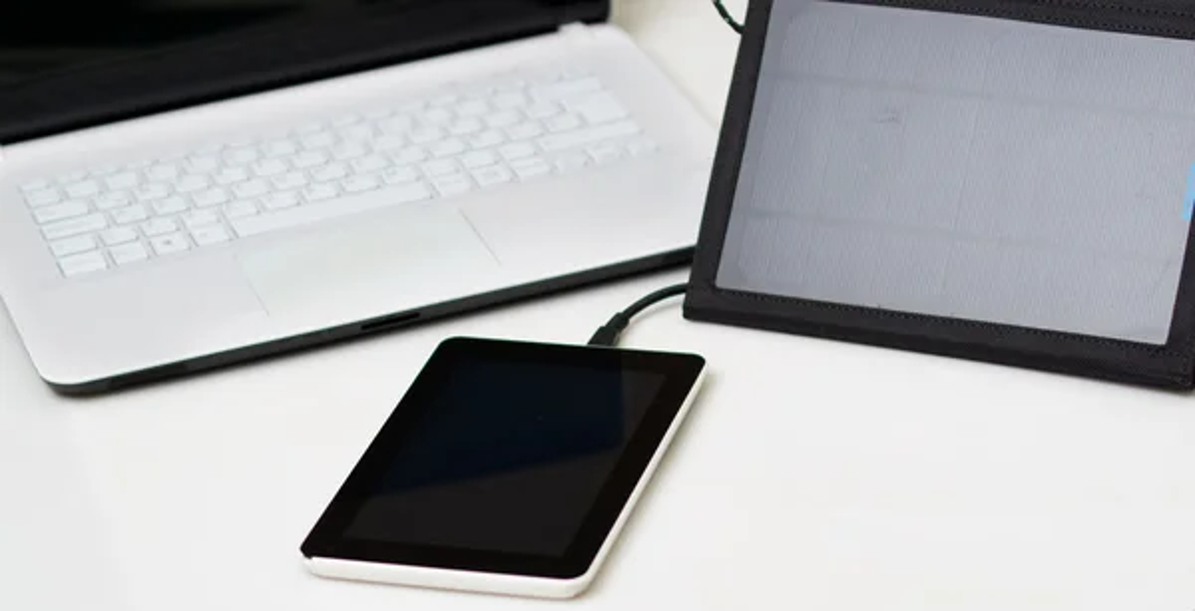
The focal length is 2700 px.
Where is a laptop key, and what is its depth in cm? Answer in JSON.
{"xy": [329, 209], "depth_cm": 122.2}
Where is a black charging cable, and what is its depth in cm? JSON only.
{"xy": [630, 313], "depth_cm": 116.3}
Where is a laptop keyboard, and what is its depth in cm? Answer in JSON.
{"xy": [331, 172], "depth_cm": 124.7}
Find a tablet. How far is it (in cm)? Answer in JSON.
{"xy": [504, 466], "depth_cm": 106.5}
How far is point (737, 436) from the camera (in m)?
1.092
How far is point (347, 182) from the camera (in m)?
1.239
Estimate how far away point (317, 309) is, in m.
1.162
